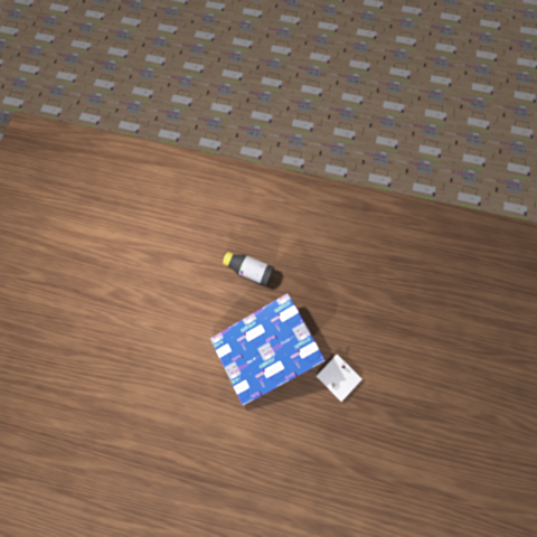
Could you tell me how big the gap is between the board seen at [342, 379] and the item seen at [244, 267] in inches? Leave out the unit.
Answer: 8.4
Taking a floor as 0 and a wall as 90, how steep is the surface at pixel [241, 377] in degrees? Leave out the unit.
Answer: 16
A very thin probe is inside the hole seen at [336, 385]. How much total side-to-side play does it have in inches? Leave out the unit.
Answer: 0.8
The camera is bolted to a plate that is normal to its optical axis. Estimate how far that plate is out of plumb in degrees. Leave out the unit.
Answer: 74
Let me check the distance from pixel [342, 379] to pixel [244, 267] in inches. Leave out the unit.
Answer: 12.6
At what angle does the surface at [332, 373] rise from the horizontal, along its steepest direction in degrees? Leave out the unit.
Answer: 0
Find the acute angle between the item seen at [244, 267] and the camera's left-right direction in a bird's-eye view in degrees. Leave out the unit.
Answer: 23
